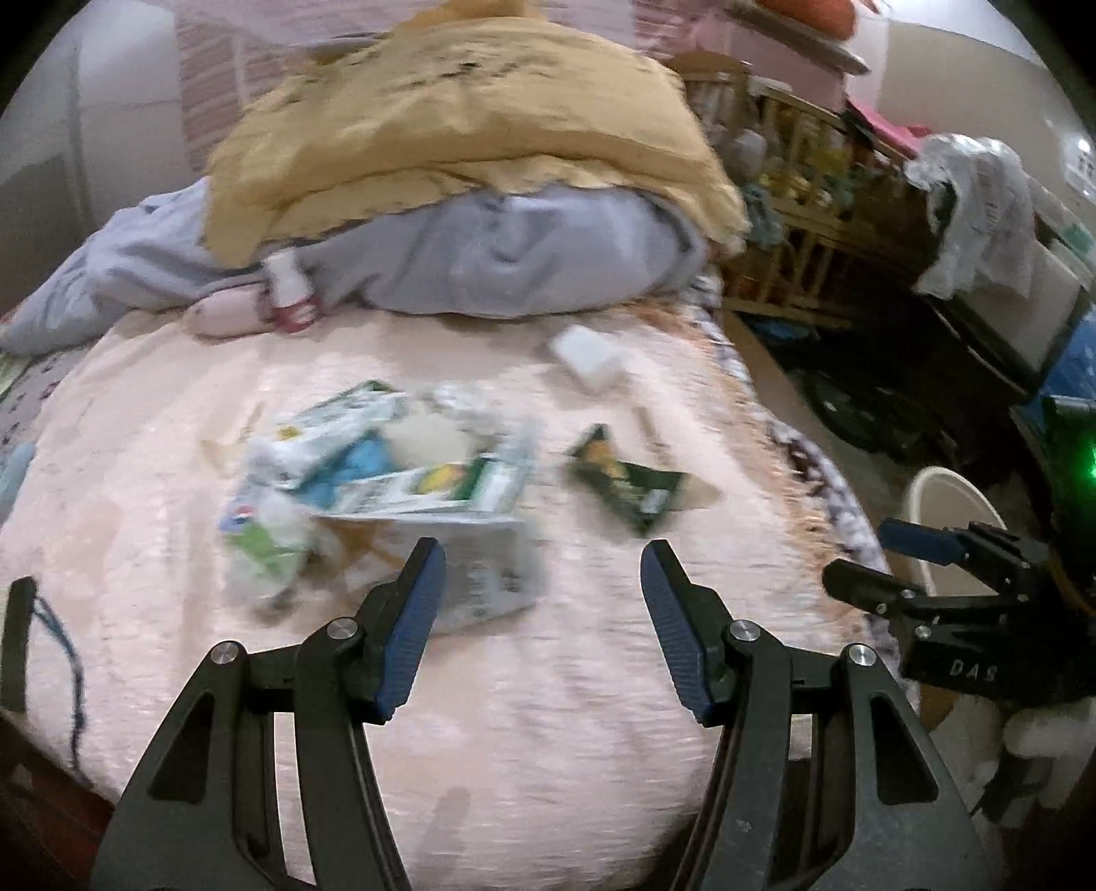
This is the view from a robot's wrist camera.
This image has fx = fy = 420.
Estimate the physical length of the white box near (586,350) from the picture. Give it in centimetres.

around 6.7 centimetres

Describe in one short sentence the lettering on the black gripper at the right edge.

It has the letters "DAS" in a light colour.

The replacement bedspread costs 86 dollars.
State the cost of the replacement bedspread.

86 dollars

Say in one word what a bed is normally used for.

Sleeping

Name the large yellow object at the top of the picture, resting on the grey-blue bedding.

A yellow pillow

